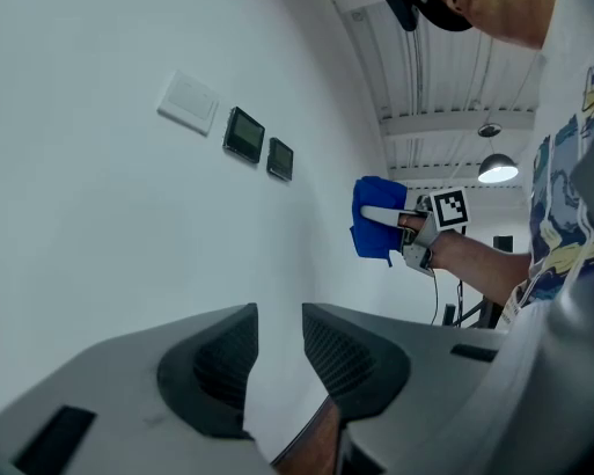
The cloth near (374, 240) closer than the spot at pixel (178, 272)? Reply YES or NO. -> NO.
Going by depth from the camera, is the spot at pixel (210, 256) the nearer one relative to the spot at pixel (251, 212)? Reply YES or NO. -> YES.
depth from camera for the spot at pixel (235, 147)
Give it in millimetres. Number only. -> 269
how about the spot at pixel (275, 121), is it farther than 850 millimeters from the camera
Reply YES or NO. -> NO.
